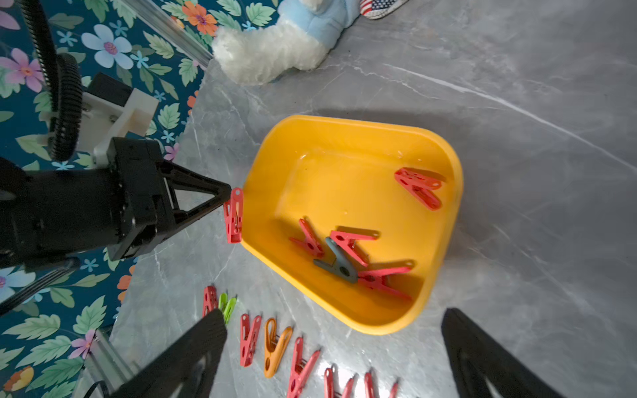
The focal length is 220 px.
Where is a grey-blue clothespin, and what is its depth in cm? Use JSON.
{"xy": [341, 267], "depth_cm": 25.1}
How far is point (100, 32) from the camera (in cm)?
49.0
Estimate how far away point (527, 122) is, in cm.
20.9
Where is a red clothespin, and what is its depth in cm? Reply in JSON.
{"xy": [416, 183], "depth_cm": 22.8}
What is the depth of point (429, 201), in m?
0.23
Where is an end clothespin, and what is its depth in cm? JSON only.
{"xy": [275, 342], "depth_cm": 27.9}
